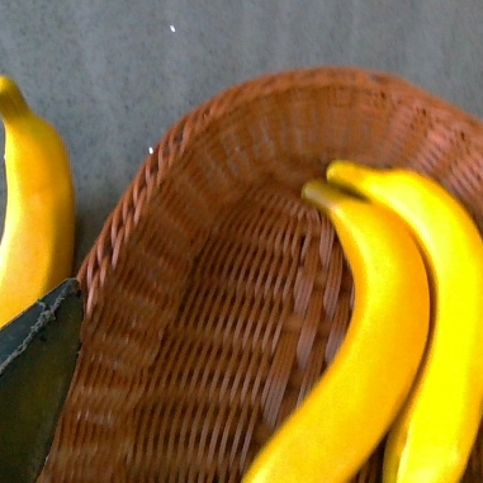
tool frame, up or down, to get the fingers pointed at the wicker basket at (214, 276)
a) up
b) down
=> b
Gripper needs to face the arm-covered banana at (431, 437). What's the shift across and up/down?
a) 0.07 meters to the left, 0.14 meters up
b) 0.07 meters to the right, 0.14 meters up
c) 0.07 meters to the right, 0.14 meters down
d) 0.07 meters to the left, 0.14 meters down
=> c
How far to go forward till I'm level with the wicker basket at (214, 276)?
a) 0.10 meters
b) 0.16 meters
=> b
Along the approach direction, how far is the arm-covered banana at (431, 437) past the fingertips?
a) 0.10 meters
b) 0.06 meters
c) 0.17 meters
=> b
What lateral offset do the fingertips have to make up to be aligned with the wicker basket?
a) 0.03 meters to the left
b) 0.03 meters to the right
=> a
